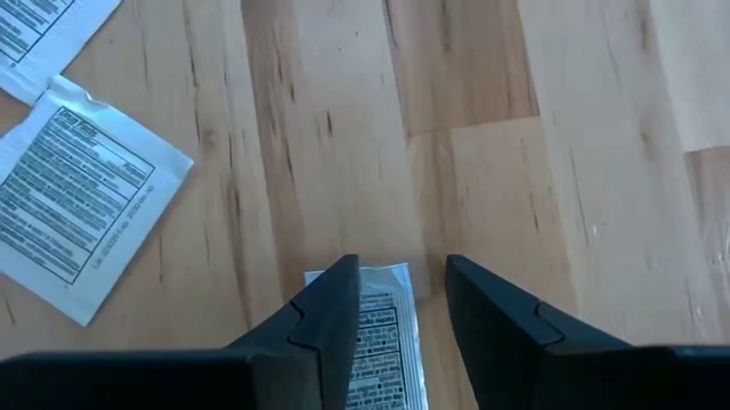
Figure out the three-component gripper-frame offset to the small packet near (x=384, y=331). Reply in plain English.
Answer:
The TCP reaches the small packet near (x=384, y=331) after a tool-frame translation of 0.6 centimetres to the left, 1.8 centimetres down and 0.6 centimetres back.
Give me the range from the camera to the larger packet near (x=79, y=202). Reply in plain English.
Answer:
From where the picture was taken, the larger packet near (x=79, y=202) is about 11.1 centimetres away.
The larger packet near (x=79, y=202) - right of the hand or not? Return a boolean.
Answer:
false
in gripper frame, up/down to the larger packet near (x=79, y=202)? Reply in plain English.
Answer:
The up/down move of the end effector in its own frame that lines it up with the larger packet near (x=79, y=202) is 1.8 centimetres up.
